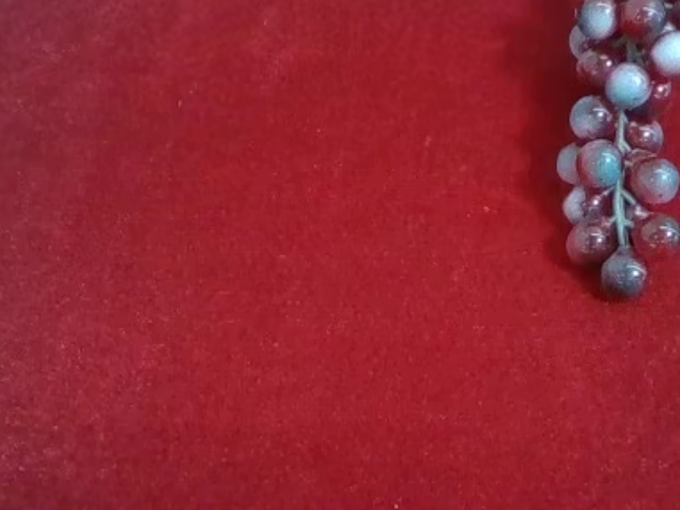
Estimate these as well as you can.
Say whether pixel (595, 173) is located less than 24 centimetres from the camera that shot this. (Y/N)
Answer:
N
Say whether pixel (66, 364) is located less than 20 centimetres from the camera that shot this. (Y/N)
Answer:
N
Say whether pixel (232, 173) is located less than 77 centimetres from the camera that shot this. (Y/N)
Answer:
Y
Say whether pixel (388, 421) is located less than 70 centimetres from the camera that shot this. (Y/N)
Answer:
Y
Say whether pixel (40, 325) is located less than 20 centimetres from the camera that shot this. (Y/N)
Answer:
N
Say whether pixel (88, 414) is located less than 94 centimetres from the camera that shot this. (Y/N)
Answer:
Y
